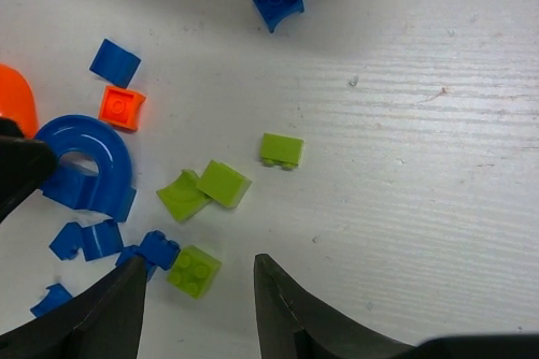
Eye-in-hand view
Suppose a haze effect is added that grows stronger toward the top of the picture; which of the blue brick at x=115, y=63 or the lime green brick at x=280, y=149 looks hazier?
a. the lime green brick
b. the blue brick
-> b
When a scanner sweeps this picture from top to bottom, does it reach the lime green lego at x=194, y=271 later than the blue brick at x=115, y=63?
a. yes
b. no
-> a
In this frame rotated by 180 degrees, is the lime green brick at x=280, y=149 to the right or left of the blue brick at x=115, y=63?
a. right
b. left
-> b
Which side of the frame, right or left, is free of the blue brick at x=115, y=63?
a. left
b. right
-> b
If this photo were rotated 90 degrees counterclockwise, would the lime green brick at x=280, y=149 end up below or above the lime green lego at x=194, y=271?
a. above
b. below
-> a
